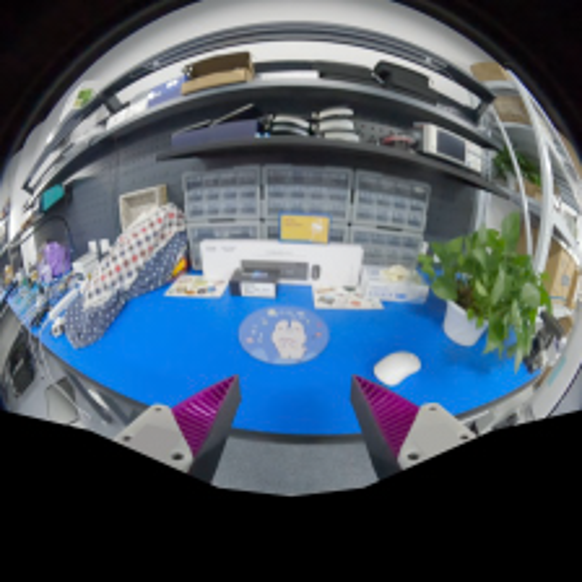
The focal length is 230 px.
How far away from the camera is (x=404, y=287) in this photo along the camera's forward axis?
0.643 metres

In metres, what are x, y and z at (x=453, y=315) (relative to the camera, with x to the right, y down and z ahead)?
(0.424, 0.067, 0.482)

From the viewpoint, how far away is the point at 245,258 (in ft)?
2.374

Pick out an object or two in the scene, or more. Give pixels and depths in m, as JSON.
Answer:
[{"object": "blue table cover", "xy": [183, 339], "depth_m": 0.503}, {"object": "potted green plant", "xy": [484, 281], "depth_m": 0.362}, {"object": "white mouse", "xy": [396, 370], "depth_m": 0.397}]

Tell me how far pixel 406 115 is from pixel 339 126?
0.368m

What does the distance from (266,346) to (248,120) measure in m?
0.604

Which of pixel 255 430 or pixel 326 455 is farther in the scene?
pixel 326 455

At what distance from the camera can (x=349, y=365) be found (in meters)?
0.448

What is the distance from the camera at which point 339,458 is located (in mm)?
871

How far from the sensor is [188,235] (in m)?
0.762

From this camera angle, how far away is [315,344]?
50.1cm

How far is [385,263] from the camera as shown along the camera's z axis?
0.773 metres

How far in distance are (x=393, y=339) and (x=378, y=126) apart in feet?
2.458

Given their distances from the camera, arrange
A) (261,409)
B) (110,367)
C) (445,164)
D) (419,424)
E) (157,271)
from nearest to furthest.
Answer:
(419,424) < (261,409) < (110,367) < (445,164) < (157,271)

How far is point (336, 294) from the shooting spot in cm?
70.1

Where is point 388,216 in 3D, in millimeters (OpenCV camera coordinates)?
(325, -246, 688)

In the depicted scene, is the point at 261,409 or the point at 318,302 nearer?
the point at 261,409

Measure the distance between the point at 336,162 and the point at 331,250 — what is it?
1.208ft
